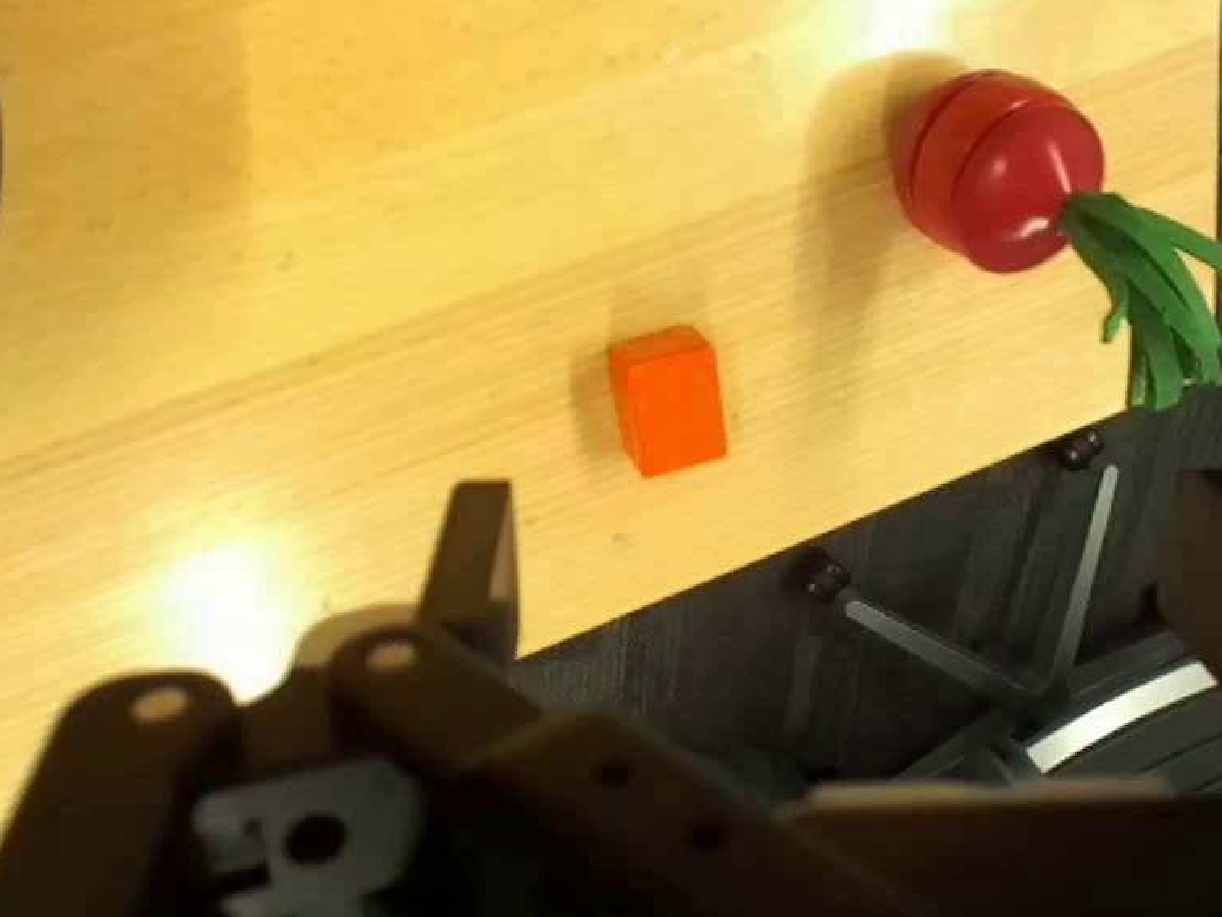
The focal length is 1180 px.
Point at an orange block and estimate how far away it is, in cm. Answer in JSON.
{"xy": [661, 365], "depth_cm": 35.0}
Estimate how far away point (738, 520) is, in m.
0.401
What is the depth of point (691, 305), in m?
0.362
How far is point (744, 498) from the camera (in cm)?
39.7
